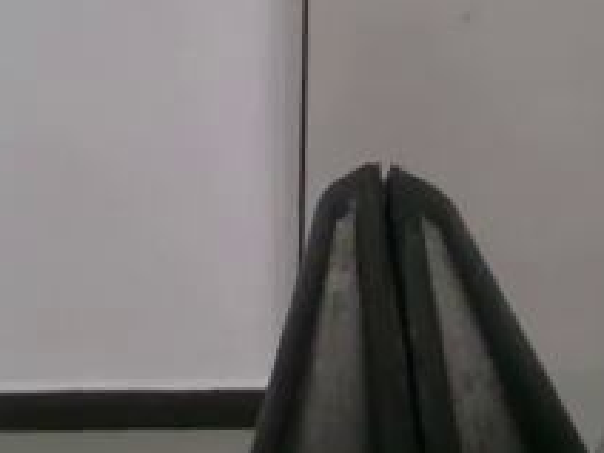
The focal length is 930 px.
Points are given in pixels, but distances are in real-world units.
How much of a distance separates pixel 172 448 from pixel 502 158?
639 mm

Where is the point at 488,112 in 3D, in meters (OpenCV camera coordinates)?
(0.091, -0.056, 0.460)

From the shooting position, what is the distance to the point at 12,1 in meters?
0.69

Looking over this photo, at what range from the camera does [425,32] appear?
0.43 m

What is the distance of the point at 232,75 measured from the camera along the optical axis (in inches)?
28.85

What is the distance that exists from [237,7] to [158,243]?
25.0 centimetres

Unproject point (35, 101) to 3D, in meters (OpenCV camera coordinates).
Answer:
(-0.210, -0.099, 0.744)

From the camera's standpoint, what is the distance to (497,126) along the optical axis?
1.532 ft

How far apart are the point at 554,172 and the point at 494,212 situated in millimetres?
38

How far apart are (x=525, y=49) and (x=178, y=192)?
431 millimetres

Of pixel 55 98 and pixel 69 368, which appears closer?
pixel 55 98

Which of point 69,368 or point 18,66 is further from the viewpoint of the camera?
point 69,368

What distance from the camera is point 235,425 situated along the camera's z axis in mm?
1014

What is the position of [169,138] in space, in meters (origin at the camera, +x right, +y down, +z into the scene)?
(-0.108, -0.072, 0.771)

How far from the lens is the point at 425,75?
0.44m

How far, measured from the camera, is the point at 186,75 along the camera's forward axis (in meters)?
0.73

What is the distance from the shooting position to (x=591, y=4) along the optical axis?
424mm

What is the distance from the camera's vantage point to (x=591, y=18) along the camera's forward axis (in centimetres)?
42.8

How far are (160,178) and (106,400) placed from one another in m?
0.30

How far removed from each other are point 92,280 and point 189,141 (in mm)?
191
